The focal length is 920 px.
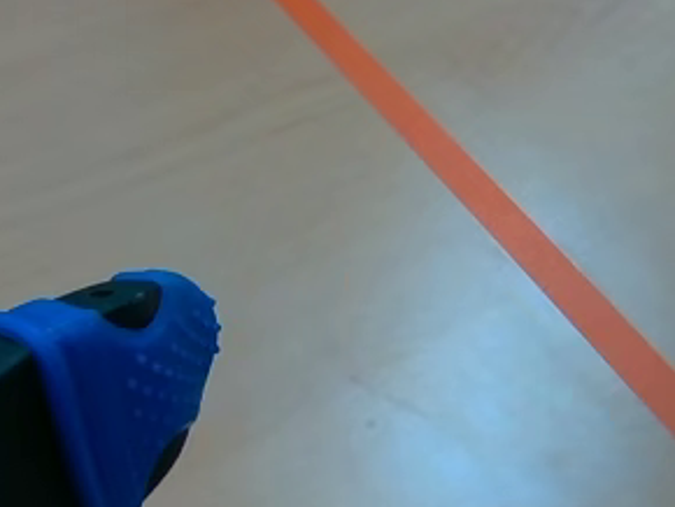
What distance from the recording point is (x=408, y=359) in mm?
363

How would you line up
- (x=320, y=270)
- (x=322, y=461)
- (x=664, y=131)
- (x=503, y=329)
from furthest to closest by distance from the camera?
(x=664, y=131), (x=320, y=270), (x=503, y=329), (x=322, y=461)

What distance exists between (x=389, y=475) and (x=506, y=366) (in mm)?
64

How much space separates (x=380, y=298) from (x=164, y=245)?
0.326ft

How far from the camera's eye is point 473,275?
1.270 feet

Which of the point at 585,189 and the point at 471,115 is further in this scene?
the point at 471,115

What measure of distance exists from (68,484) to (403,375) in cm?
26.8

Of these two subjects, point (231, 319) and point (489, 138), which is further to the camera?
point (489, 138)

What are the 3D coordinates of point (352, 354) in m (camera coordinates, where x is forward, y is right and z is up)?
(0.367, 0.007, -0.040)

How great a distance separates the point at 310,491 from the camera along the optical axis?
332mm

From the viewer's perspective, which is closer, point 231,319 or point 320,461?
point 320,461

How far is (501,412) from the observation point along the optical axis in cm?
34.2

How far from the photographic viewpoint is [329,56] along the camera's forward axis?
0.490m

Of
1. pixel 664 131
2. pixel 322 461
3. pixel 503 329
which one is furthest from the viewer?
pixel 664 131

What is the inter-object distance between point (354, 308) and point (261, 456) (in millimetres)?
74

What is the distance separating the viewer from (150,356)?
0.341 ft

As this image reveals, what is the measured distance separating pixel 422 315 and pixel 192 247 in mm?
107

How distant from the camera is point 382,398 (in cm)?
35.3

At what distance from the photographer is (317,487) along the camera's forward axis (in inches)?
13.08

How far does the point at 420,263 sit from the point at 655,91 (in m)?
0.165

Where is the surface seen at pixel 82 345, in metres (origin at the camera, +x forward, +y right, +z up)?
(0.094, -0.024, -0.009)

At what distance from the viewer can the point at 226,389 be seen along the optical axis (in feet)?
1.192

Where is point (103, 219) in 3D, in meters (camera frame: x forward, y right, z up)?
(0.428, -0.101, 0.015)
